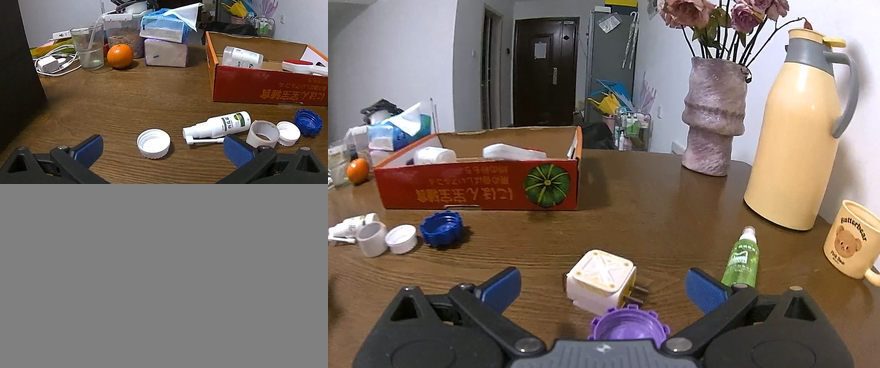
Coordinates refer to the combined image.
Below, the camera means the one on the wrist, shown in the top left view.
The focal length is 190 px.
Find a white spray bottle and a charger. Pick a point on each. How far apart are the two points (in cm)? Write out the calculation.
White spray bottle: pixel (218, 126), depth ~ 23.5 cm
Charger: pixel (48, 65), depth ~ 43.0 cm
Offset across the image ~ 38.9 cm
Depth offset = 43.0 - 23.5 = 19.5 cm
Total distance = sqrt(offset across the image**2 + depth offset**2) = sqrt(38.9**2 + 19.5**2) = 43.5 cm
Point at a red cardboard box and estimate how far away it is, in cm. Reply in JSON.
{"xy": [278, 93], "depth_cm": 29.2}
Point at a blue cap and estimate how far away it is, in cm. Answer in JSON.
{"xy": [307, 122], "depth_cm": 23.9}
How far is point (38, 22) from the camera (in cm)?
263.5
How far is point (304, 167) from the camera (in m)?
0.075
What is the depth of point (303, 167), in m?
0.075
